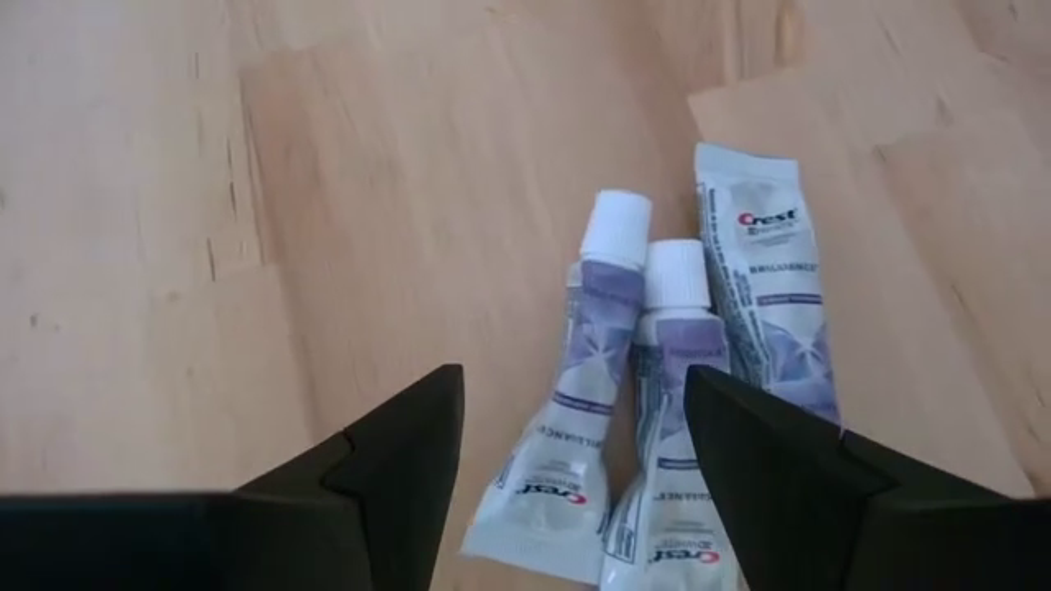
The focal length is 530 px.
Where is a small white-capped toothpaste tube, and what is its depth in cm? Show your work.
Position in the image: (761, 245)
Endpoints: (713, 290), (819, 276)
Span in pixels = √((819 − 713)² + (290 − 276)²) = 107 px
Real span ≈ 2.6 cm
Distance from the camera = focal length × real span ÷ span in pixels = 530 × 2.6 ÷ 107 = 12.9 cm
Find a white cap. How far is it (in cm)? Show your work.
Position in the image: (618, 224)
Endpoints: (611, 261), (626, 190)
Span in pixels = √((626 − 611)² + (261 − 190)²) = 73 px
Real span ≈ 1.9 cm
Distance from the camera = focal length × real span ÷ span in pixels = 530 × 1.9 ÷ 73 = 13.8 cm
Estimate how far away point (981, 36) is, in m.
0.17
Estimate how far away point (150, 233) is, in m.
0.17
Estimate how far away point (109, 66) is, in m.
0.18
